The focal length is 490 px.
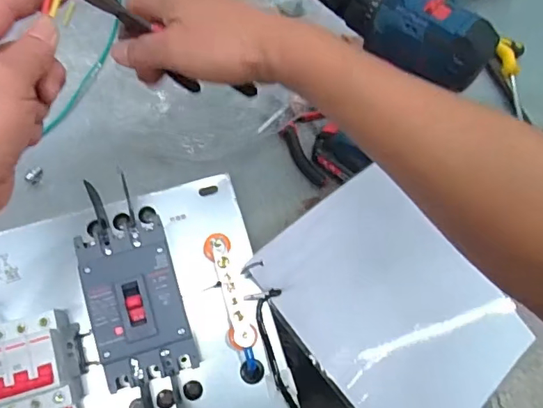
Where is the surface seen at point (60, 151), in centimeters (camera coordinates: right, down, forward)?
(-23.6, -5.9, 53.2)

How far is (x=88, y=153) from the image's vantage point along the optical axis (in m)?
0.531

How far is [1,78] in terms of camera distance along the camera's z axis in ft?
0.857

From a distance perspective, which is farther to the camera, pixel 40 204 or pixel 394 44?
pixel 40 204

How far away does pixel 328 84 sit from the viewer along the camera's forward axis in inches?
12.18

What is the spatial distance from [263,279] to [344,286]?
135 millimetres

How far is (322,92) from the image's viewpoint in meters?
0.315

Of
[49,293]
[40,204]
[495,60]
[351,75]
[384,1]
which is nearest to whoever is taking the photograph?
[351,75]

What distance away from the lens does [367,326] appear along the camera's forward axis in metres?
0.559

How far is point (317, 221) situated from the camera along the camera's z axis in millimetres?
476

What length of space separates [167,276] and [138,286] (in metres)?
0.025

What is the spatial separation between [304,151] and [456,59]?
8.19 inches

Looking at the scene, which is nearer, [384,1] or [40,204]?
[384,1]

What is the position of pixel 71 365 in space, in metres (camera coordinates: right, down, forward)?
(-0.168, 0.134, 0.400)

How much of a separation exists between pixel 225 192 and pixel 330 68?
0.216 meters

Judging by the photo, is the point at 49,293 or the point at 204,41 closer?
the point at 204,41

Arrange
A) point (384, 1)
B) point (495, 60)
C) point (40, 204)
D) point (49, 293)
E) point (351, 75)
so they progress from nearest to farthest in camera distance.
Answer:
point (351, 75) → point (384, 1) → point (49, 293) → point (40, 204) → point (495, 60)

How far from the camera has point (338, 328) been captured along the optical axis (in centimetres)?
57.5

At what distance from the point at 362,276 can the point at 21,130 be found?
0.383 meters

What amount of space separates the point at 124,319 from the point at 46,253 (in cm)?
13.0

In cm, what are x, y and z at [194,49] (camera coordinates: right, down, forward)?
(-5.3, -10.3, 32.5)

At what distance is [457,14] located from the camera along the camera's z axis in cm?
36.4

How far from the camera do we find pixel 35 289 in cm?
44.7
